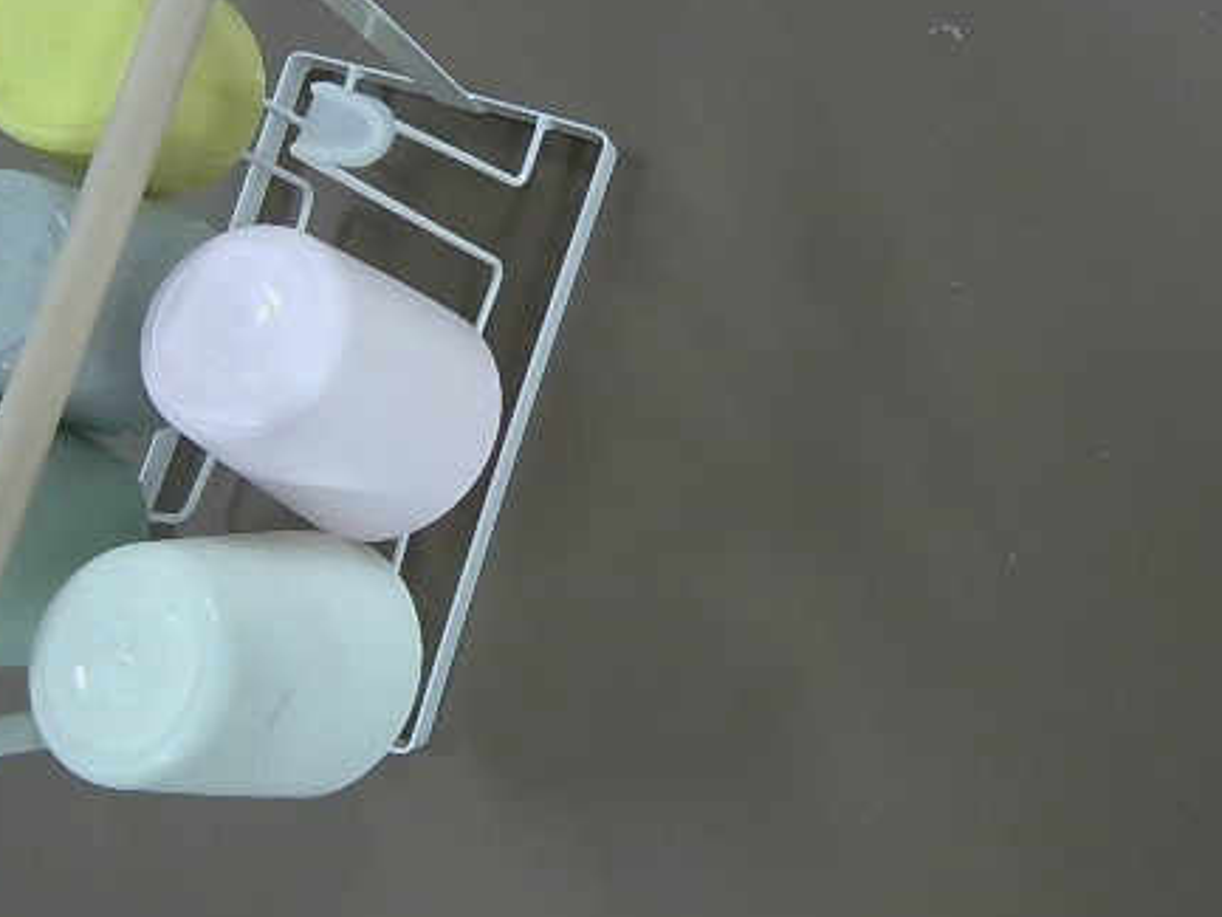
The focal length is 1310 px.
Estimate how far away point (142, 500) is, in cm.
41.6
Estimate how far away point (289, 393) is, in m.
0.317
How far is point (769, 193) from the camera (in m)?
0.472
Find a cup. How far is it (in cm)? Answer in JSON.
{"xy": [224, 664], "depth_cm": 30.9}
